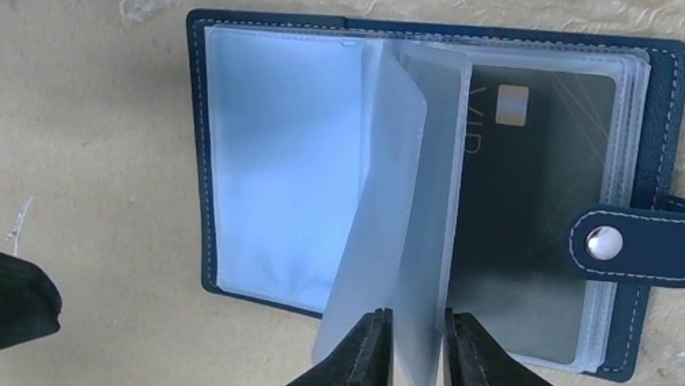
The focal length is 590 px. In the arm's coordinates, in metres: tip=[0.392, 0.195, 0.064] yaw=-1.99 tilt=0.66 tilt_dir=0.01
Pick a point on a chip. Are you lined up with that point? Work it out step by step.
Chip: pixel (513, 106)
Where the gripper would land, going straight down: (461, 252)
Offset right in the image ≈ 0.015 m
Offset up in the image ≈ 0.046 m
Image right, in the arm's axes = (cos(yaw), sin(yaw)) = (cos(-1.99), sin(-1.99)) = (-0.407, -0.913)
Image up, in the arm's axes = (-sin(yaw), cos(yaw)) = (0.913, -0.407)
Move = offset right × image right + offset up × image up = 0.015 × (-0.407, -0.913) + 0.046 × (0.913, -0.407) = (0.036, -0.032) m
Target = tip + move = (0.392, 0.195) + (0.036, -0.032) = (0.428, 0.163) m
Distance to move = √(0.036² + (-0.032)²) = 0.048 m
Lined up (within 0.02 m)? 0.048 ≥ 0.02, so no
